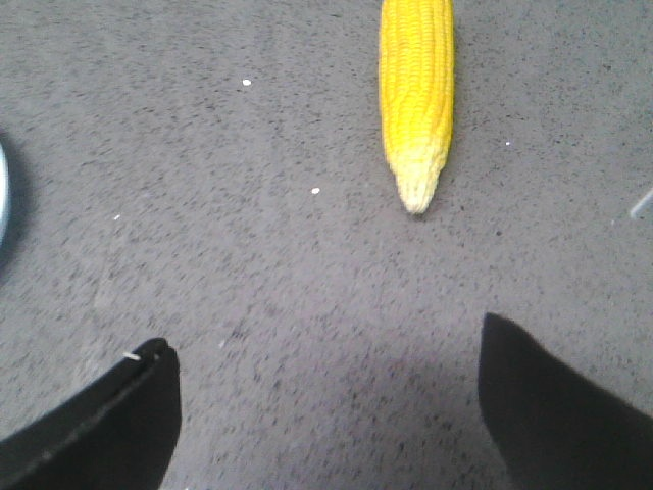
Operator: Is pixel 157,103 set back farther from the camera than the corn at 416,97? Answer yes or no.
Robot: yes
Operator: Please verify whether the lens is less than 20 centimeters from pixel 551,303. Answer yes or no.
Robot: no
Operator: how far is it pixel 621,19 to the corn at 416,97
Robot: 23.0 centimeters
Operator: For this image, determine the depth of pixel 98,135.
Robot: 34.2 centimeters
